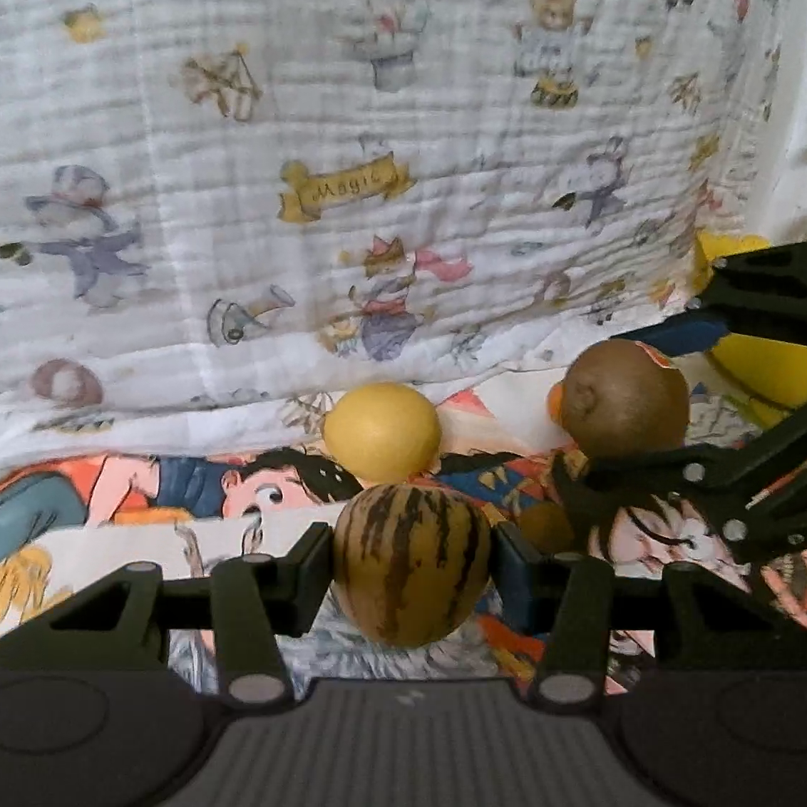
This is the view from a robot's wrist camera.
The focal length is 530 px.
To bring the kiwi at (622, 396) to the yellow round fruit at (381, 431), should the robot move it toward the left or the right side of the image?
Left
The kiwi at (622, 396) stays put; if you carried the striped oval melon at (408, 551) there, would you move it right or left across the image?
Right
Considering only the vertical axis of the image, is the striped oval melon at (408, 551) down or up from the kiwi at (622, 396)?
Down
Does the striped oval melon at (408, 551) have a width below 2 cm?
No
So to get the yellow round fruit at (381, 431) to the kiwi at (622, 396), are we moving it closer to the camera or farther from the camera?
Closer
When the striped oval melon at (408, 551) is moved over to the yellow round fruit at (381, 431), does it end up farther from the camera or closer to it?
Farther
